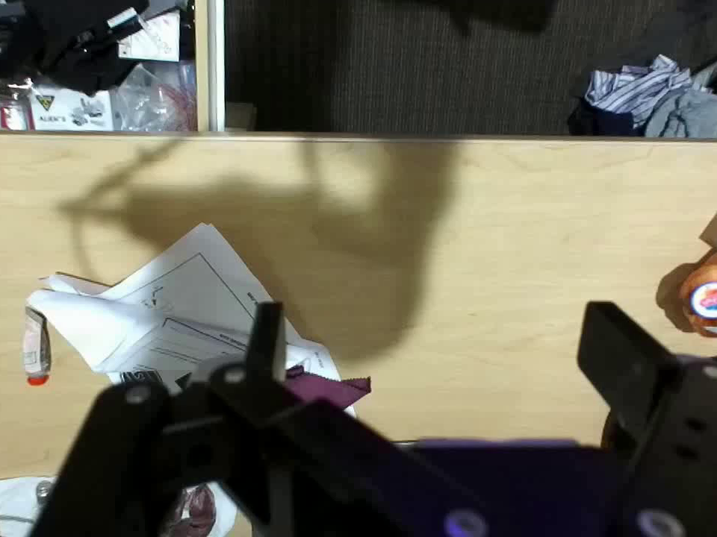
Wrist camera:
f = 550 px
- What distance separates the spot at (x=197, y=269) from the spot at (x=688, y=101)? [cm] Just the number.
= 118.4
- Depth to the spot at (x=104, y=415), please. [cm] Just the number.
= 9.9
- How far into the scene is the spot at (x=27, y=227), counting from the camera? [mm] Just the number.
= 476
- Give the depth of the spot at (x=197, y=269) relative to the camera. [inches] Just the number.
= 18.0
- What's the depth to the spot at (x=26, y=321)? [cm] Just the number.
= 50.6
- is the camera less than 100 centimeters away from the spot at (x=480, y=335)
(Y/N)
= Y
